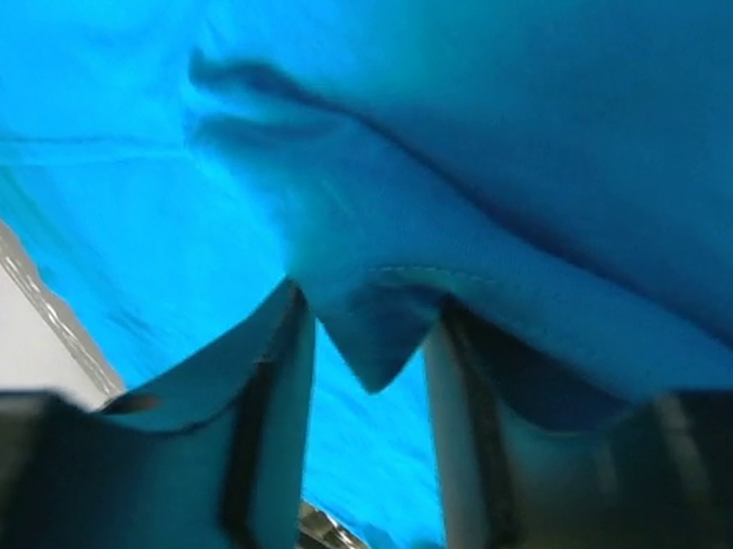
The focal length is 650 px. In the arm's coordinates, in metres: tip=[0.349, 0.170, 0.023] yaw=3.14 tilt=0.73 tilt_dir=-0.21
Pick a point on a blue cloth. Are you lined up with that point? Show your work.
Blue cloth: at (545, 60)
Spot straight below the gripper: (397, 255)
Error right in the image: about 0.029 m
Error up in the image: about 0.065 m
Image right, in the arm's axes = (cos(yaw), sin(yaw)) = (cos(3.14), sin(3.14)) = (-1.000, 0.002)
Image up, in the arm's axes = (-sin(yaw), cos(yaw)) = (-0.002, -1.000)
Move = error right * image right + error up * image up = 0.029 * (-1.000, 0.002) + 0.065 * (-0.002, -1.000) = (-0.029, -0.065) m
Goal = tip + move = (0.349, 0.170) + (-0.029, -0.065) = (0.320, 0.105) m
Length of the move = sqrt((-0.029)^2 + (-0.065)^2) = 0.071 m
Lined up (within 0.02 m)? 0.071 >= 0.02, so no
